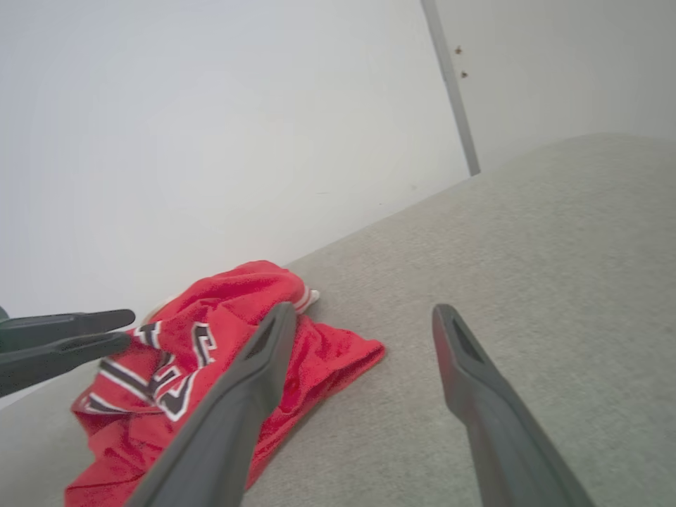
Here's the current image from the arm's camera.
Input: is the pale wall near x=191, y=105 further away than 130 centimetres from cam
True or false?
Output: false
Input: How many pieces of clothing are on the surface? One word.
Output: One
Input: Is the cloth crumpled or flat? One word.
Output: Crumpled
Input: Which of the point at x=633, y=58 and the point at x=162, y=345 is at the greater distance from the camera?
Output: the point at x=633, y=58
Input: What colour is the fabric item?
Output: Red with white and black markings
